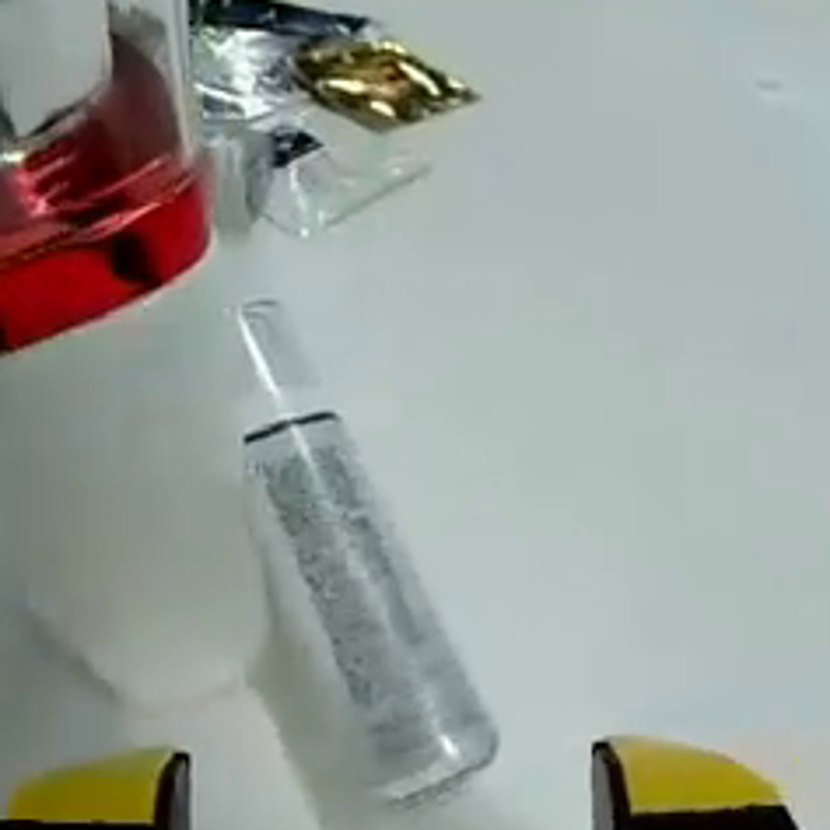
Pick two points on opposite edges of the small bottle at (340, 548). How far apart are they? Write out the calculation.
True size ≈ 2.5 cm
Edges: (276, 581), (386, 526)
Size in the image = √((386 − 276)² + (581 − 526)²) = 123 px
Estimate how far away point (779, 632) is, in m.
0.170
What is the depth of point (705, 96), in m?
0.333
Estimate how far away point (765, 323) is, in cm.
23.5
